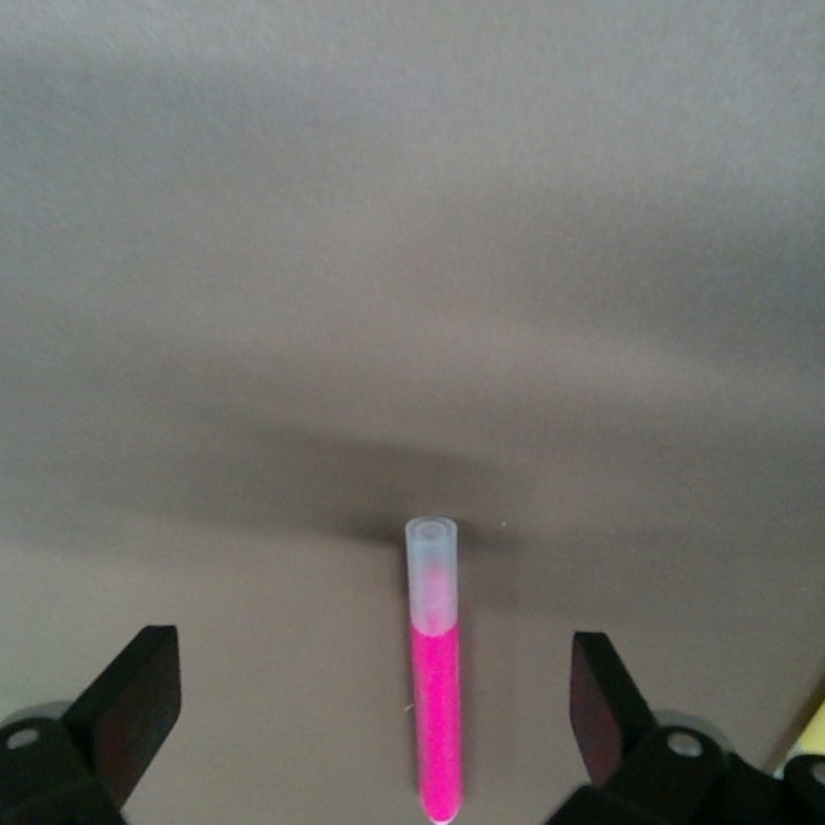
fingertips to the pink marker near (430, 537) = 5 centimeters
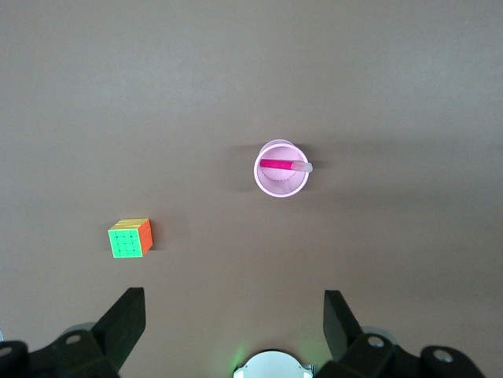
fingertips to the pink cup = 43 centimeters
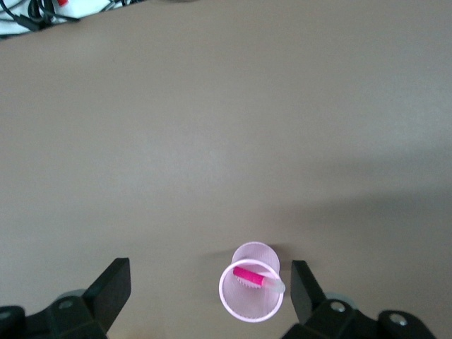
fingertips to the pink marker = 25 centimeters
